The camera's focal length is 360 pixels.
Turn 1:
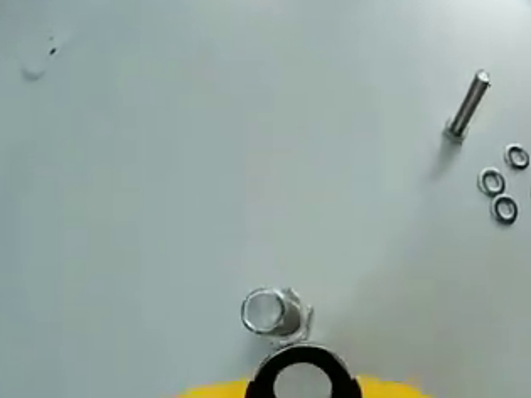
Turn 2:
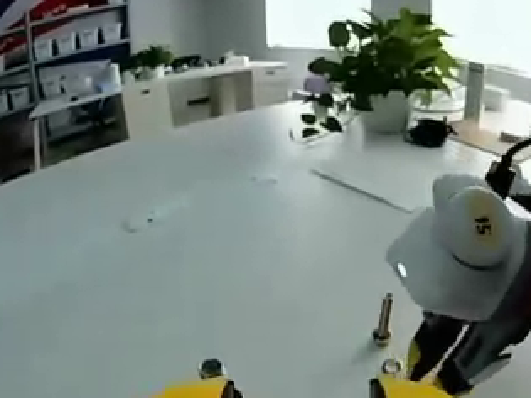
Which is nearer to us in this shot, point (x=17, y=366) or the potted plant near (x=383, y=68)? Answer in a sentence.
Point (x=17, y=366) sits closer.

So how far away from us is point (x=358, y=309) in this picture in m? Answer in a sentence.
The depth is 0.371 meters.

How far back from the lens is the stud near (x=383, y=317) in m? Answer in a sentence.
It's roughly 0.310 meters from the lens.

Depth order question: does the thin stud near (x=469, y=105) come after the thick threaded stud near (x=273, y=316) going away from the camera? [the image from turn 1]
yes

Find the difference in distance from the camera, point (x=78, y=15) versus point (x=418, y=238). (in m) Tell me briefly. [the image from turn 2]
Approximately 4.199 meters.

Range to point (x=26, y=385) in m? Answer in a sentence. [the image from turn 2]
I'd estimate 0.286 meters.

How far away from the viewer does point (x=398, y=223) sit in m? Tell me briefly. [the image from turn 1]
About 0.205 meters from the camera.

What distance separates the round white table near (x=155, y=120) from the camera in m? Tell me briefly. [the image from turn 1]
About 0.267 meters from the camera.

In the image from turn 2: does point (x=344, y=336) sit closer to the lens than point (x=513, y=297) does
no

